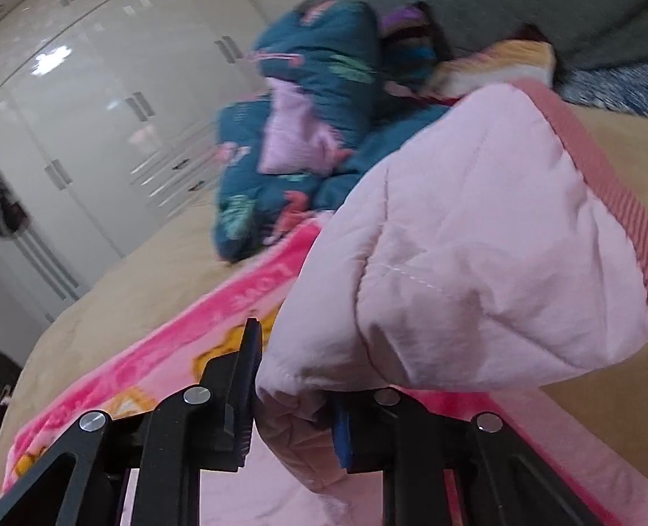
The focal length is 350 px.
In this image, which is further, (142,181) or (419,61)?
(142,181)

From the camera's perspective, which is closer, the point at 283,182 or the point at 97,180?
the point at 283,182

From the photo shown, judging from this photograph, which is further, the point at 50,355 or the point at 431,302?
the point at 50,355

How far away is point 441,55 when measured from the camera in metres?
0.963

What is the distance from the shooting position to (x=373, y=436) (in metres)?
0.069

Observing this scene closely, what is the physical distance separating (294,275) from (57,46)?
263.0cm

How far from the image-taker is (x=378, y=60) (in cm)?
77.1

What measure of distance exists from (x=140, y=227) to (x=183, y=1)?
1.829 m

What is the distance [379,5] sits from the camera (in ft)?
3.661

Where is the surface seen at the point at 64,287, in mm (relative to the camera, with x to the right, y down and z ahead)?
(-2542, 277, 2675)

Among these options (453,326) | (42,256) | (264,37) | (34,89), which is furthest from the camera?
(42,256)

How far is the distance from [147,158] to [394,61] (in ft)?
6.515

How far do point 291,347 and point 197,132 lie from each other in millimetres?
2616

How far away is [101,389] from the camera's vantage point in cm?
60.0

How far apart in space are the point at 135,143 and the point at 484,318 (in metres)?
2.642

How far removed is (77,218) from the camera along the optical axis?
207.5 centimetres

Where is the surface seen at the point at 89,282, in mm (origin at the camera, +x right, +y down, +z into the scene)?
(-1851, 176, 2259)

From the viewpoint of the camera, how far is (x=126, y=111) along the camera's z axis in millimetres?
2012

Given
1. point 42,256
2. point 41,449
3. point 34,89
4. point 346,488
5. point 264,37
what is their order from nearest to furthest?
point 346,488
point 41,449
point 264,37
point 34,89
point 42,256

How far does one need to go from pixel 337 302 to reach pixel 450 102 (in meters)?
0.893

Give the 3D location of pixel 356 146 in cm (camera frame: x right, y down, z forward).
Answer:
(7.9, -27.0, 76.8)

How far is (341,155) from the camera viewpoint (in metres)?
0.781

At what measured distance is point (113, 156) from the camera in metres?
2.076
